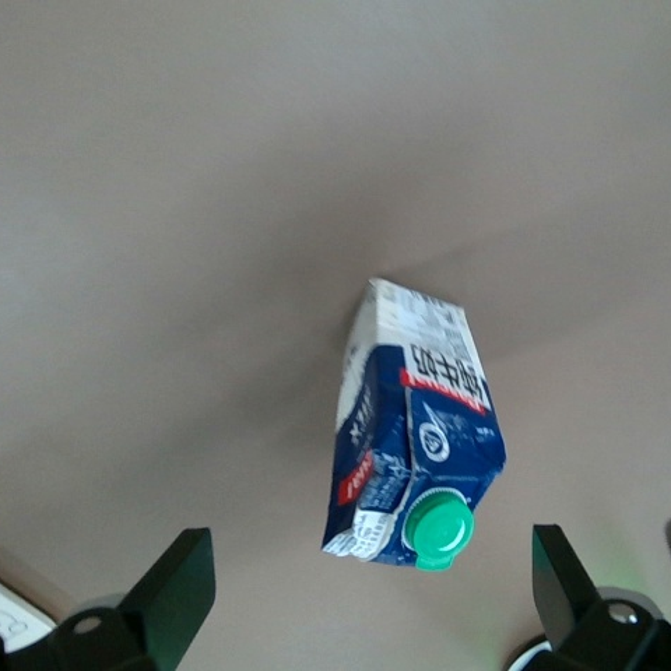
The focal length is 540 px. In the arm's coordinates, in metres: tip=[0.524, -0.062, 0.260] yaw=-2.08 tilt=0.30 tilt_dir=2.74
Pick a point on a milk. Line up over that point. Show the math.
Milk: at (425, 420)
Spot straight below the gripper: (378, 278)
Offset right in the image ≈ 0.023 m
Offset up in the image ≈ -0.016 m
Image right, in the arm's axes = (cos(yaw), sin(yaw)) = (cos(-2.08), sin(-2.08)) = (-0.487, -0.873)
Image up, in the arm's axes = (-sin(yaw), cos(yaw)) = (0.873, -0.487)
Move = offset right × image right + offset up × image up = 0.023 × (-0.487, -0.873) + (-0.016) × (0.873, -0.487) = (-0.025, -0.012) m
Goal = tip + move = (0.524, -0.062) + (-0.025, -0.012) = (0.499, -0.074) m
Length of the move = √((-0.025)² + (-0.012)²) = 0.028 m
Lined up already (within 0.02 m)? 0.028 ≥ 0.02, so no
